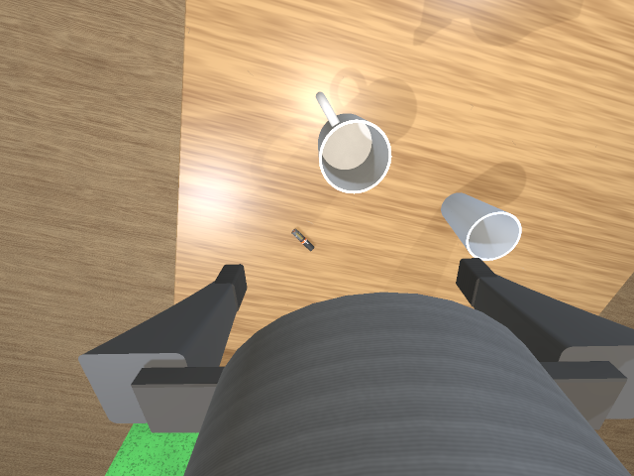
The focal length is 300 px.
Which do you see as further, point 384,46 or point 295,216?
point 295,216

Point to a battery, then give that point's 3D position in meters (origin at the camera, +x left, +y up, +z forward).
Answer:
[302,239], at (0.023, -0.002, 0.477)

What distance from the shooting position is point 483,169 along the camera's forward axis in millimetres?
441

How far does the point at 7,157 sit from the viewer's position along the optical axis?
1.19 meters

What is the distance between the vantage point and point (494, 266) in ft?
1.68

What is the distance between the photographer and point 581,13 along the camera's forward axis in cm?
36.1

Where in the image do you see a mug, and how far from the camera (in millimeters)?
(352, 151), 424 millimeters

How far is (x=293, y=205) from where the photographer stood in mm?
463

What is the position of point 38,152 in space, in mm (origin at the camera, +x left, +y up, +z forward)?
(1099, 338, 1185)

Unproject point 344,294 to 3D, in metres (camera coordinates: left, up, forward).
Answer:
(-0.049, -0.100, 0.535)

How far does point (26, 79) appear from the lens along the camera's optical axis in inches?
42.35

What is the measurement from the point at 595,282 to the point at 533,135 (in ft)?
1.01

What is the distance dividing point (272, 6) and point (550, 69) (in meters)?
0.36

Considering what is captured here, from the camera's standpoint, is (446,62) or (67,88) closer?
(446,62)

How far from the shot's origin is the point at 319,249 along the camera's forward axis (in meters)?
0.50

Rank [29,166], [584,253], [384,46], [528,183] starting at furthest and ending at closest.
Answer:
[29,166] → [584,253] → [528,183] → [384,46]

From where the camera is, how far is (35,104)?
43.74 inches

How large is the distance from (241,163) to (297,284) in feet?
0.73

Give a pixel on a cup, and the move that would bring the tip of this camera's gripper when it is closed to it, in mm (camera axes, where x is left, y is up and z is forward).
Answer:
(487,232), offset (-222, 23, 285)

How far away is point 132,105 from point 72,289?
96.1 centimetres
